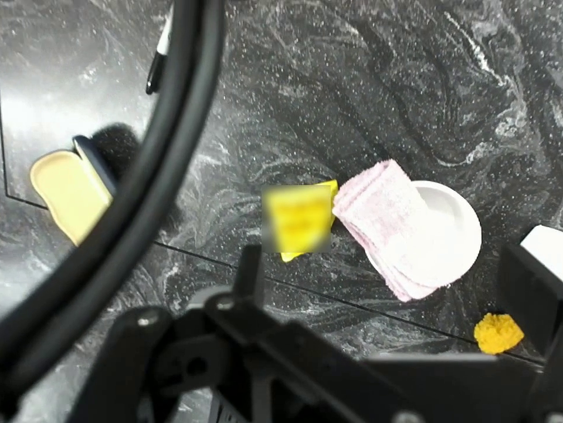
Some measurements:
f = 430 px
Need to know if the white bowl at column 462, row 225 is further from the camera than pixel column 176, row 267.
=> no
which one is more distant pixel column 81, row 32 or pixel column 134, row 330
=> pixel column 81, row 32
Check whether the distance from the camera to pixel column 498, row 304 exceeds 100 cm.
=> no
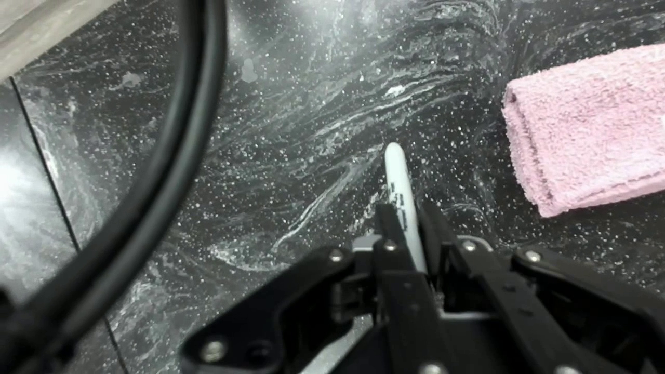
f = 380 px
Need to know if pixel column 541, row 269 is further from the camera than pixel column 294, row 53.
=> no
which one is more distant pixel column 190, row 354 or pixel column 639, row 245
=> pixel column 639, row 245
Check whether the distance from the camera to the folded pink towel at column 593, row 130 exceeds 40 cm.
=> no
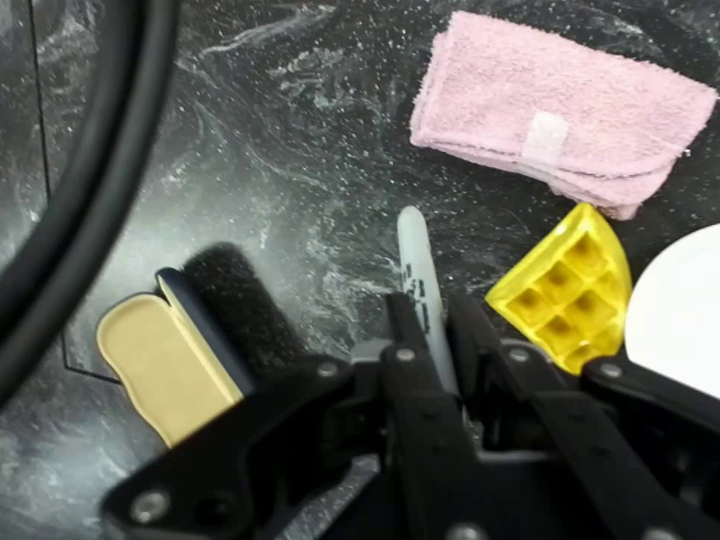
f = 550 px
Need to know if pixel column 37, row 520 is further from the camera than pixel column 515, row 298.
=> yes
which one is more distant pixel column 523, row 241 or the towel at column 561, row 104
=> pixel column 523, row 241
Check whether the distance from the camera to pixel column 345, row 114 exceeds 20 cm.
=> yes
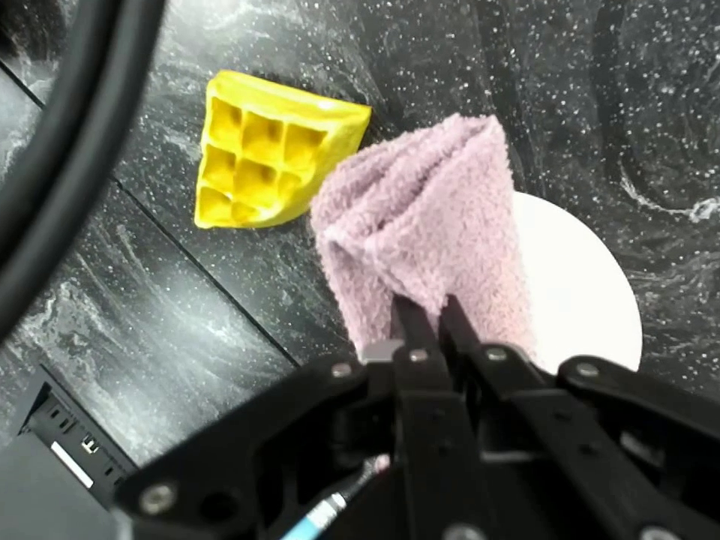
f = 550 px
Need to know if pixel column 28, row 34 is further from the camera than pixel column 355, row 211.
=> yes
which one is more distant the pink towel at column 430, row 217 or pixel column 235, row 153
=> pixel column 235, row 153
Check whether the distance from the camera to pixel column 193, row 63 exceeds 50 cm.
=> no
